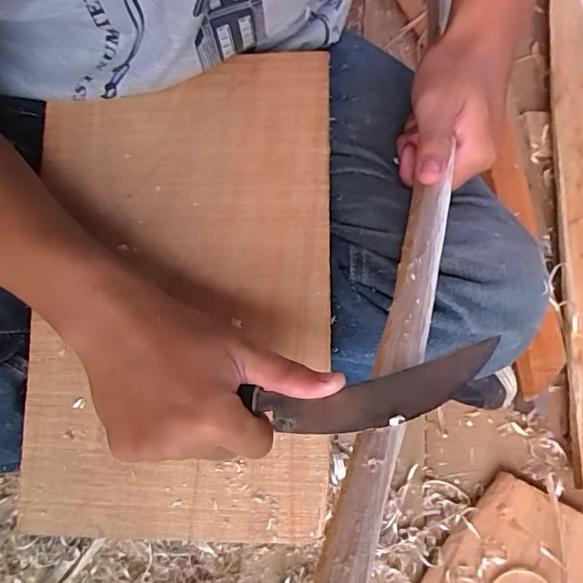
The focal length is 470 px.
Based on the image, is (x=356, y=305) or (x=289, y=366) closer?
(x=289, y=366)

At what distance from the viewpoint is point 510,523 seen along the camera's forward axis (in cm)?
46.4

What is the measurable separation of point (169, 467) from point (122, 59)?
27.5 centimetres

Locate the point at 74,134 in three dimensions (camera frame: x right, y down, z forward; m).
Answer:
(-0.156, -0.112, 0.334)

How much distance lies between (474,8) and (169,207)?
224 mm

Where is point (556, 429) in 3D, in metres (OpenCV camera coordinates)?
(0.272, 0.146, 0.520)

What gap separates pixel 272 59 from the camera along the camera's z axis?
34.6cm

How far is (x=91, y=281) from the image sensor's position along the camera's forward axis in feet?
0.789

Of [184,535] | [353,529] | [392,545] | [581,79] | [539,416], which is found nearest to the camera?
[353,529]

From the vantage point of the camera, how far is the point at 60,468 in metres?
0.282

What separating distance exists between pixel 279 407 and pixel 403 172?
20.2 centimetres

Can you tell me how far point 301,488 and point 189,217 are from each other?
189 mm

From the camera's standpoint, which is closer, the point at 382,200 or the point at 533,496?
the point at 382,200

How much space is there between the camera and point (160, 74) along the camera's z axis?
0.305 metres

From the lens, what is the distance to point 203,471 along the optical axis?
282 mm

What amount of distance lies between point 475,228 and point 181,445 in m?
0.228

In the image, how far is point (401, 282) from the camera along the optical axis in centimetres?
27.5

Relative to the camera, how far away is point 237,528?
10.86 inches

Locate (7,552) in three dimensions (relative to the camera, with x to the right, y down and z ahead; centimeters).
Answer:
(-26.3, 24.2, 39.2)

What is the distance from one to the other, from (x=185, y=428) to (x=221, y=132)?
21.2cm

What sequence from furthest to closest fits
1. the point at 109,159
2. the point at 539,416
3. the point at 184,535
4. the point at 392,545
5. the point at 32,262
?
the point at 539,416 > the point at 392,545 > the point at 109,159 > the point at 184,535 > the point at 32,262

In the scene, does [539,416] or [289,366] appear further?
[539,416]

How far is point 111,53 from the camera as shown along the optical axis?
1.071 feet
